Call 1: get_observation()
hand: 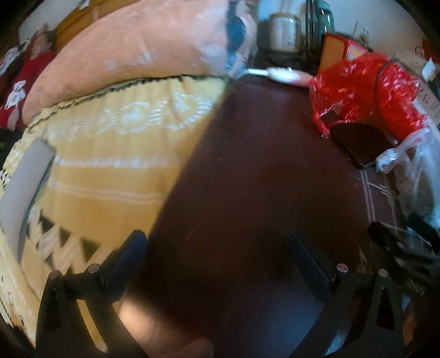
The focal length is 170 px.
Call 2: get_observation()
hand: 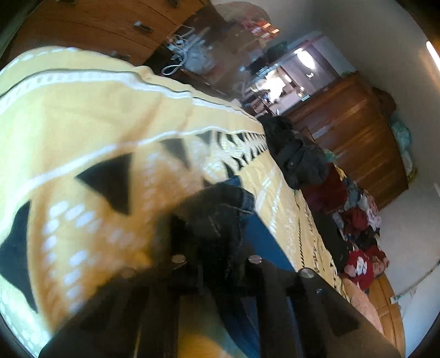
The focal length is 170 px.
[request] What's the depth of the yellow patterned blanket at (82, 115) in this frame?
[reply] about 6.5 cm
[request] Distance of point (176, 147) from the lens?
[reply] about 14.4 cm
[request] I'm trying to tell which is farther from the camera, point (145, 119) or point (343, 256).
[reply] point (343, 256)
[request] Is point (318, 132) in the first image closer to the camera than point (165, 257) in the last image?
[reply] nope
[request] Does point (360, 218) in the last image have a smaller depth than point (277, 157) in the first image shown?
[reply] nope
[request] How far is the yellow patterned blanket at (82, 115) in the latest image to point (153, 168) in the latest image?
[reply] about 6.0 cm
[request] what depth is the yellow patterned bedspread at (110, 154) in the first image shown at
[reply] about 24.7 cm
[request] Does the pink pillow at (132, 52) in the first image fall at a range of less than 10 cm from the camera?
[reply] nope
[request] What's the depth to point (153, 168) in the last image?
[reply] about 11.0 cm
